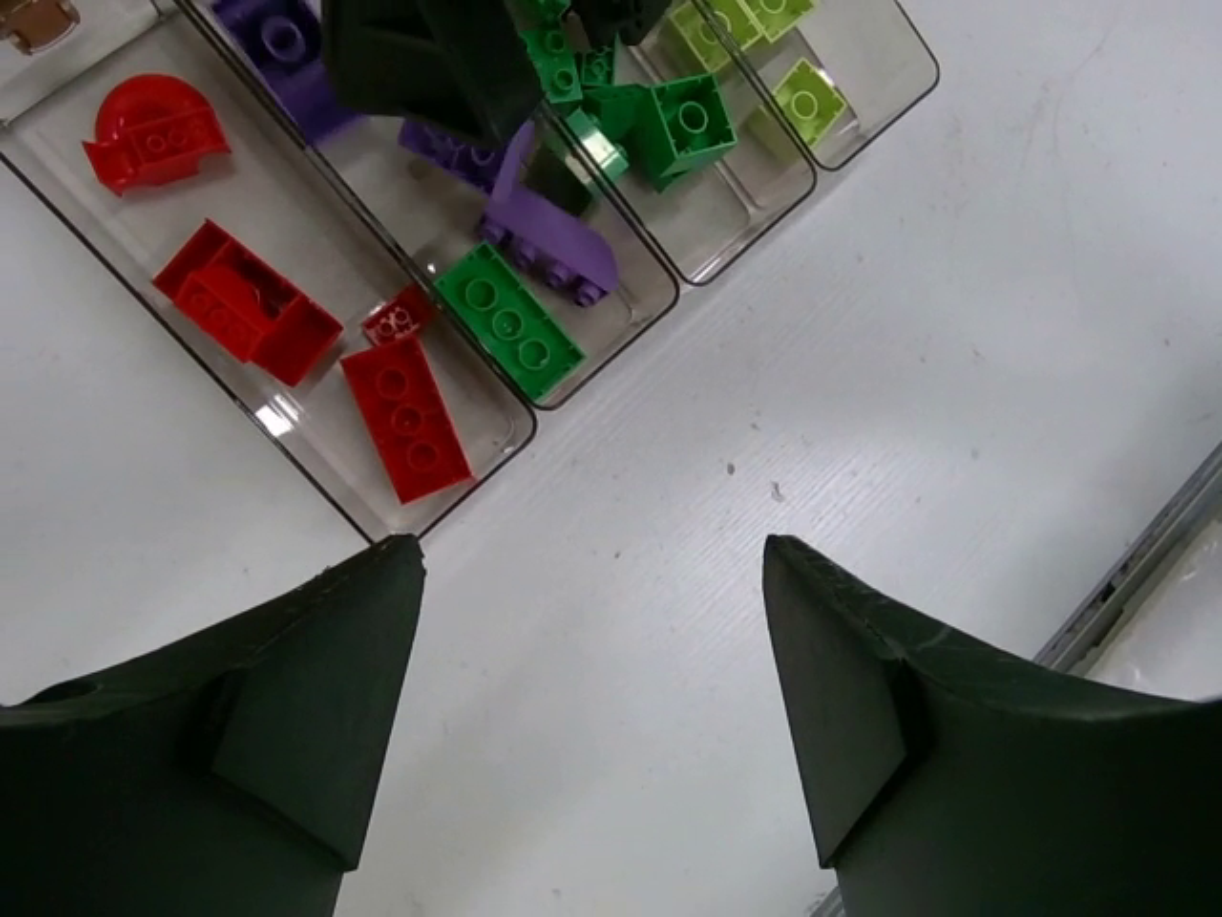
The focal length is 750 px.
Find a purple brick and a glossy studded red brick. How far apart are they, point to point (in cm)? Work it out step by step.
Purple brick: pixel (548, 243), depth: about 31.4 cm
Glossy studded red brick: pixel (392, 381), depth: about 30.3 cm
Difference in the image plane: about 8.6 cm
Depth difference = 31.4 - 30.3 = 1.1 cm
Straight-line distance = sqrt(difference in the image plane^2 + depth difference^2) = sqrt(8.6^2 + 1.1^2) = 8.7 cm
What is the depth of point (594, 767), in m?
0.359
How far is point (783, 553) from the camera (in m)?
0.134
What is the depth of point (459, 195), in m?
0.331
